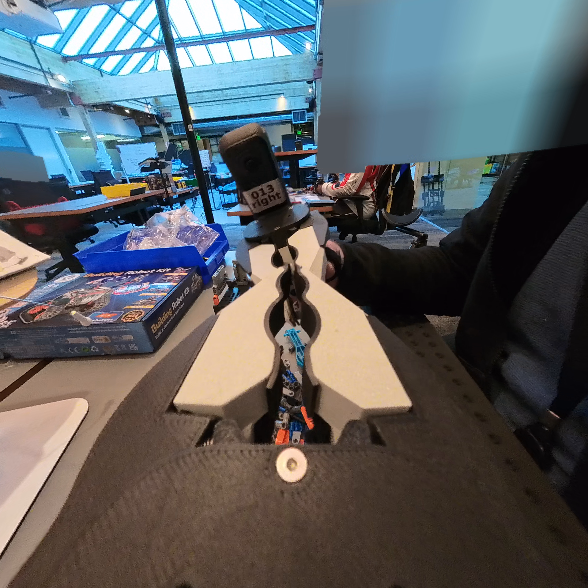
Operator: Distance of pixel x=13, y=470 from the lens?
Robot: Relative to the camera, pixel x=13, y=470 sits at a depth of 24.3 cm.
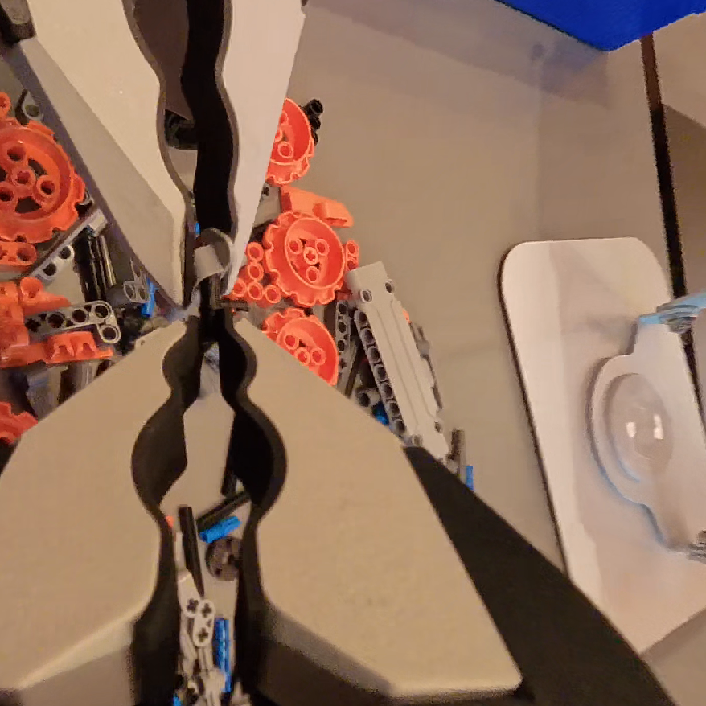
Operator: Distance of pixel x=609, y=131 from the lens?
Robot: Relative to the camera, pixel x=609, y=131 sits at a depth of 48.1 cm.
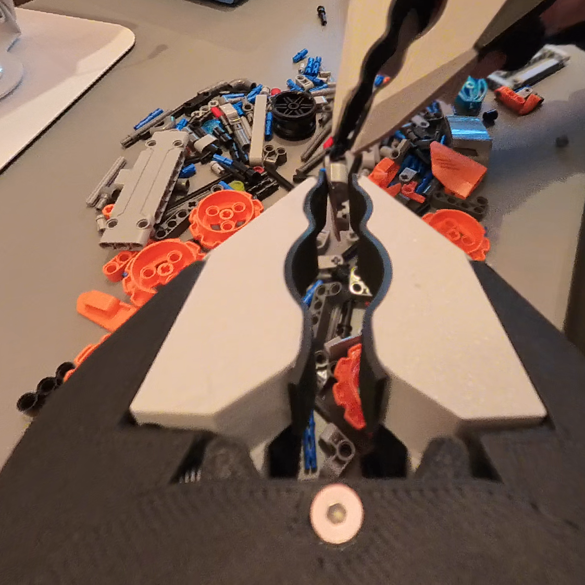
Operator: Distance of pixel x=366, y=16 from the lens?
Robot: Relative to the camera, pixel x=366, y=16 sits at a depth of 15.6 cm.
